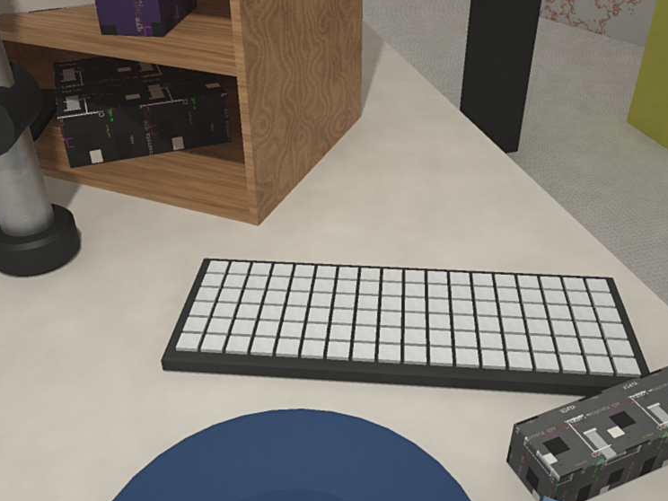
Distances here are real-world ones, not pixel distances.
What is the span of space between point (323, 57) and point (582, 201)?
1.74m

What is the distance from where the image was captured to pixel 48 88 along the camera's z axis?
3.154ft

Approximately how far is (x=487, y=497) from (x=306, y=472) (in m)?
0.11

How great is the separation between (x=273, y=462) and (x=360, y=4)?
1.850 feet

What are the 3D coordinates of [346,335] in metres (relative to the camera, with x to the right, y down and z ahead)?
(0.009, 0.065, 0.528)

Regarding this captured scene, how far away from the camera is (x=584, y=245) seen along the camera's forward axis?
652 mm

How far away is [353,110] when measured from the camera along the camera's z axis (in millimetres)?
863

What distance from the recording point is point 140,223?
0.69 meters

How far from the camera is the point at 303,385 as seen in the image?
509 mm

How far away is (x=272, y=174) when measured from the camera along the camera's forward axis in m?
0.69

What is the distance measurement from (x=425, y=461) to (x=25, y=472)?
0.26 meters

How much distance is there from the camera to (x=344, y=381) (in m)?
0.51

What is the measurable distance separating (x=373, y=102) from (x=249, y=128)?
346mm

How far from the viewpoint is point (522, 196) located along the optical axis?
727 millimetres

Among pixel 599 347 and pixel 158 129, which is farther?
pixel 158 129

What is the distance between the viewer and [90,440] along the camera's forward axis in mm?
469

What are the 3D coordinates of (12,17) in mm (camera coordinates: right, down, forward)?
(-335, -243, 719)

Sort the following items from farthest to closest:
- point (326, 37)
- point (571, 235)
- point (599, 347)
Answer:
point (326, 37) > point (571, 235) > point (599, 347)

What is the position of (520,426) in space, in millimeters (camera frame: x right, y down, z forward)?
(115, 109, 428)

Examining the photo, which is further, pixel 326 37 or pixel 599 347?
pixel 326 37

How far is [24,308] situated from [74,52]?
0.58m

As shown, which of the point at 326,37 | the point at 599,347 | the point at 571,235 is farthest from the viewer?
the point at 326,37
